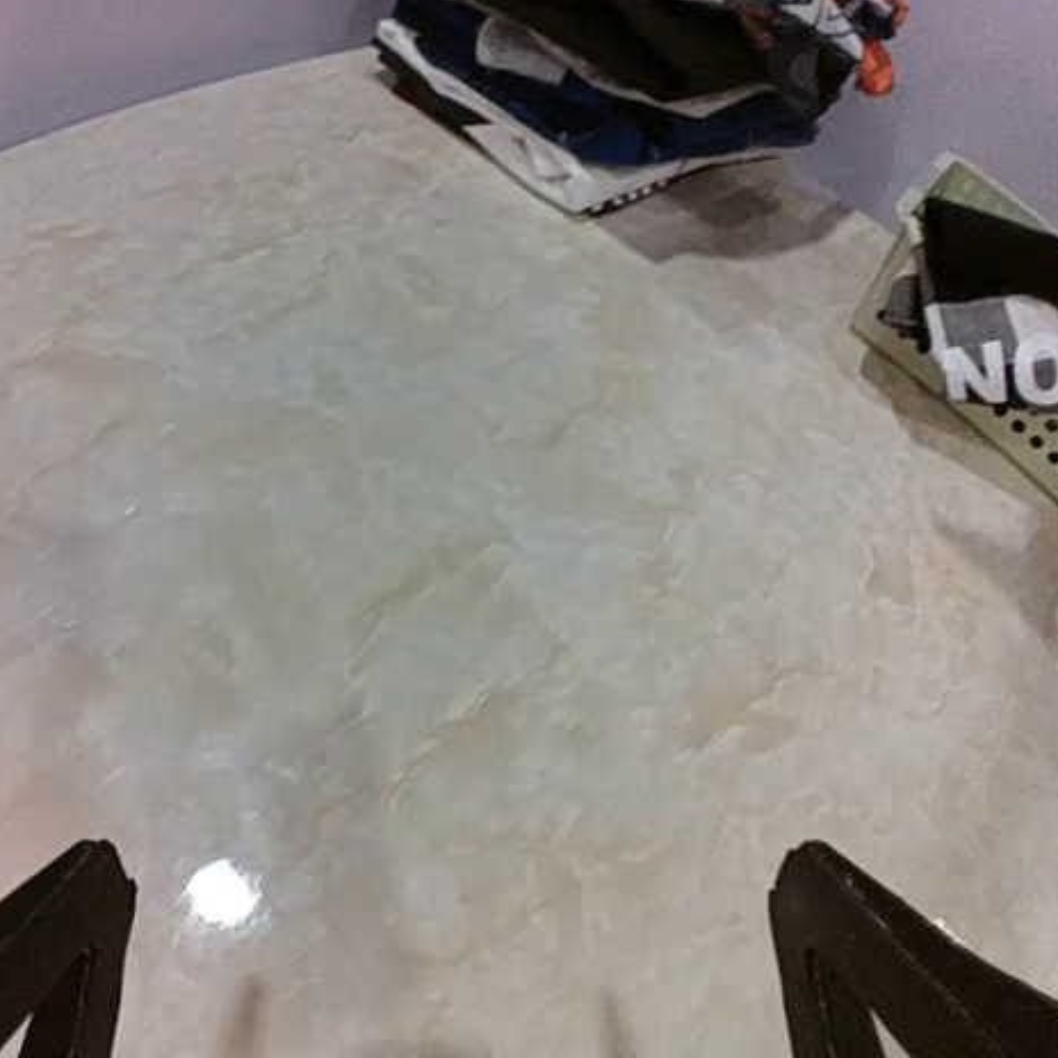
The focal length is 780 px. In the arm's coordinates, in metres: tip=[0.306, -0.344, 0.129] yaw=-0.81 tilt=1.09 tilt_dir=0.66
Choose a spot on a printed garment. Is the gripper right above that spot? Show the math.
Printed garment: pixel (603, 128)
Spot straight below the gripper: (368, 954)
Offset right in the image ≈ 0.095 m
Offset up in the image ≈ 0.377 m
Image right, in the arm's axes = (cos(yaw), sin(yaw)) = (cos(-0.81), sin(-0.81)) = (0.689, -0.724)
Image up, in the arm's axes = (-sin(yaw), cos(yaw)) = (0.724, 0.689)
Move = offset right × image right + offset up × image up = 0.095 × (0.689, -0.724) + 0.377 × (0.724, 0.689) = (0.338, 0.191) m
Goal = tip + move = (0.306, -0.344) + (0.338, 0.191) = (0.644, -0.153) m
Length of the move = √(0.338² + 0.191²) = 0.388 m
Lined up (within 0.02 m)? 0.388 ≥ 0.02, so no
